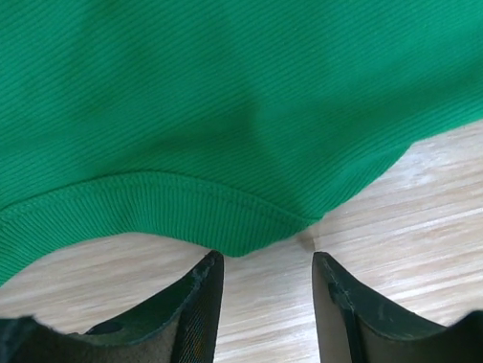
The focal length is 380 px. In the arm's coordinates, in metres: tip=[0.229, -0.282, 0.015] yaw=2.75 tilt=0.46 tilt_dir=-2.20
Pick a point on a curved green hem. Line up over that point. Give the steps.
Curved green hem: pixel (188, 210)
Spot straight below the gripper: (268, 252)
Gap right in the picture ≈ -0.028 m
Gap up in the picture ≈ 0.024 m
Picture right, in the arm's axes = (cos(yaw), sin(yaw)) = (cos(2.75), sin(2.75)) = (-0.924, 0.382)
Picture up, in the arm's axes = (-sin(yaw), cos(yaw)) = (-0.382, -0.924)
Move = gap right * picture right + gap up * picture up = -0.028 * (-0.924, 0.382) + 0.024 * (-0.382, -0.924) = (0.017, -0.033) m
Goal = tip + move = (0.229, -0.282) + (0.017, -0.033) = (0.246, -0.315) m
Length of the move = sqrt(0.017^2 + (-0.033)^2) = 0.037 m
Lined up already (within 0.02 m)? 0.037 >= 0.02, so no
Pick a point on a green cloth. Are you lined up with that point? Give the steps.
Green cloth: pixel (210, 114)
Spot straight below the gripper: (268, 252)
Gap right in the picture ≈ -0.019 m
Gap up in the picture ≈ 0.056 m
Picture right, in the arm's axes = (cos(yaw), sin(yaw)) = (cos(2.75), sin(2.75)) = (-0.924, 0.382)
Picture up, in the arm's axes = (-sin(yaw), cos(yaw)) = (-0.382, -0.924)
Move = gap right * picture right + gap up * picture up = -0.019 * (-0.924, 0.382) + 0.056 * (-0.382, -0.924) = (-0.004, -0.059) m
Goal = tip + move = (0.229, -0.282) + (-0.004, -0.059) = (0.225, -0.341) m
Length of the move = sqrt((-0.004)^2 + (-0.059)^2) = 0.059 m
Lined up (within 0.02 m)? 0.059 >= 0.02, so no
